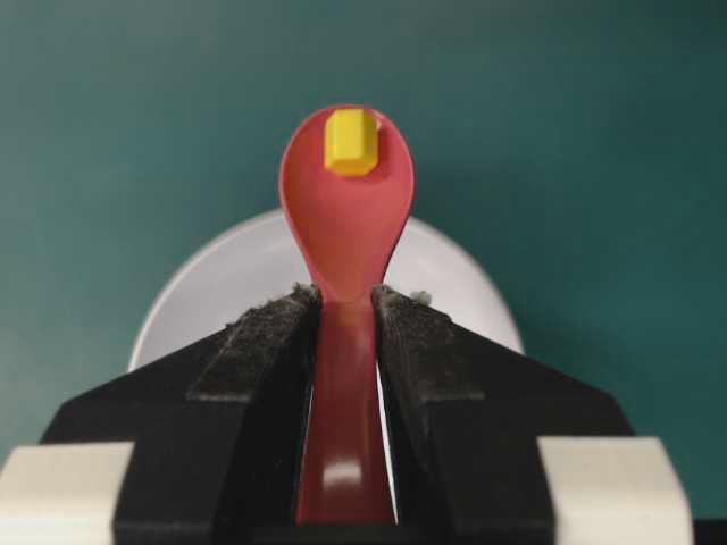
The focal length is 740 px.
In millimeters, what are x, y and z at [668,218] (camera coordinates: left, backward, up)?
(-156, -373, 33)

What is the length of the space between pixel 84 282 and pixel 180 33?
157 mm

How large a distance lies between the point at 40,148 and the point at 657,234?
1.079ft

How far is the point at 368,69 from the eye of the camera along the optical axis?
1.349 feet

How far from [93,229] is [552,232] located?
236mm

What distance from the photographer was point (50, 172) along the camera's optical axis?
1.303ft

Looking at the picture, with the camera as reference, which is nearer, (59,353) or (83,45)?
(59,353)

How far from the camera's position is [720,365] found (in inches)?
13.56

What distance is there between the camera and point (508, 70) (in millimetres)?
407

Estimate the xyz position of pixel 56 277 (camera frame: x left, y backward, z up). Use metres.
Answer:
(0.154, -0.375, 0.003)

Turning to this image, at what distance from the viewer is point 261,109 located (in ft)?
1.329

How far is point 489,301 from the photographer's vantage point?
0.293 metres

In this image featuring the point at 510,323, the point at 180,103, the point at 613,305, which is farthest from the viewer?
the point at 180,103

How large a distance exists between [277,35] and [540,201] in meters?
0.176

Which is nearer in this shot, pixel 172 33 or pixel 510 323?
pixel 510 323

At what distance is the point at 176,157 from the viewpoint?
15.63 inches

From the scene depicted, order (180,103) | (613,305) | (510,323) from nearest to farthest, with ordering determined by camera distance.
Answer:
(510,323)
(613,305)
(180,103)

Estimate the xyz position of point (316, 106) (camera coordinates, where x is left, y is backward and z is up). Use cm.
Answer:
(2.3, -40.4, 9.7)

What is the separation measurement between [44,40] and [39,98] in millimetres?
40

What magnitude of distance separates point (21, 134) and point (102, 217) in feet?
0.240

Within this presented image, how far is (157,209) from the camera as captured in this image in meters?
0.386

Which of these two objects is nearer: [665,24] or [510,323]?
[510,323]

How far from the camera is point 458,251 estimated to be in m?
0.298
